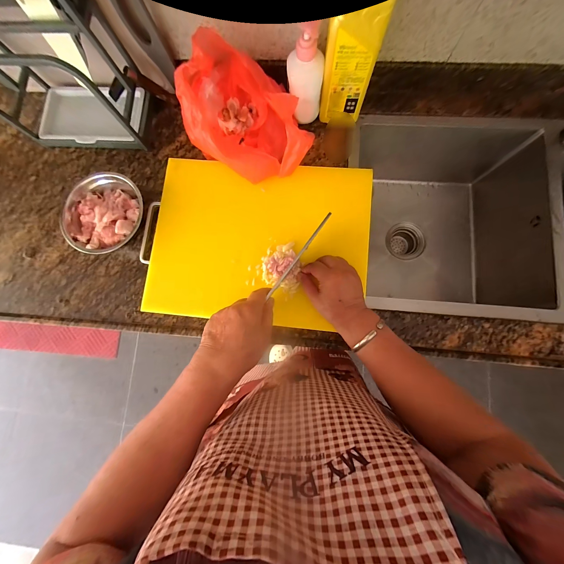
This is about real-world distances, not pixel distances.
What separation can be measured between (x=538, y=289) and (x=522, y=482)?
0.464 m

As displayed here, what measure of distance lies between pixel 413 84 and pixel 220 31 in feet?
1.326

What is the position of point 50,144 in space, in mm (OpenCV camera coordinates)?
(-622, -369, 642)

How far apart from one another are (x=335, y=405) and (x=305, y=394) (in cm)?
4.5

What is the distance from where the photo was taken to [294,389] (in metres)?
0.328

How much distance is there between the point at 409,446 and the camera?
21.0cm

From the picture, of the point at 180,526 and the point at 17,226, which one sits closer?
the point at 180,526

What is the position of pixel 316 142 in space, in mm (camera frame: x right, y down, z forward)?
(78, -314, 537)

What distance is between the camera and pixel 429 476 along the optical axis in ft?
0.575

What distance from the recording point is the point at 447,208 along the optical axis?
70.8 cm

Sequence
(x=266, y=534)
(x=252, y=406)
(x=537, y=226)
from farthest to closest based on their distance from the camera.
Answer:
(x=537, y=226)
(x=252, y=406)
(x=266, y=534)

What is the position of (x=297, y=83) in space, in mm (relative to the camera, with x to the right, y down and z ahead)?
(29, -377, 453)

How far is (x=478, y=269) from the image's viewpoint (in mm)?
656

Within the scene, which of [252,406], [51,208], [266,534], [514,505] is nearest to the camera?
[266,534]

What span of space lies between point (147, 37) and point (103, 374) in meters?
1.659

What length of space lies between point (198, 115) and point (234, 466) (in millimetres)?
509

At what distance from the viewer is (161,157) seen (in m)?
0.579

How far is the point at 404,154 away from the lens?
68.5 cm

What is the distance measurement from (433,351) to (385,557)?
1.265 feet

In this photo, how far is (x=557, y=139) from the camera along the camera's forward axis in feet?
1.610

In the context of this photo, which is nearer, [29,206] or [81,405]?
[29,206]

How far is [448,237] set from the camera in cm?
69.5

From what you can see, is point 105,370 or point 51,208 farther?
point 105,370
